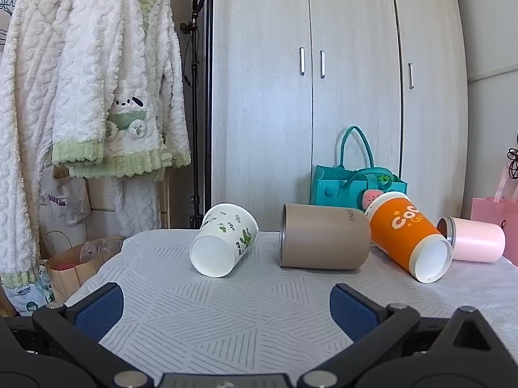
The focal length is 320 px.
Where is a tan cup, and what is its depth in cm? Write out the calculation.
Position in the image: (323, 242)
Edge pixels: (323, 269), (327, 206)
Size in the image = sqrt((327 - 323)^2 + (269 - 206)^2) = 63 px
Physical size: about 7.3 cm
Depth = focal length * physical size / size in the image = 320 * 7.3 / 63 = 37.1 cm
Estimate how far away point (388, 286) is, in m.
0.322
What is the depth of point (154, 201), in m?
1.118
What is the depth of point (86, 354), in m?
0.067
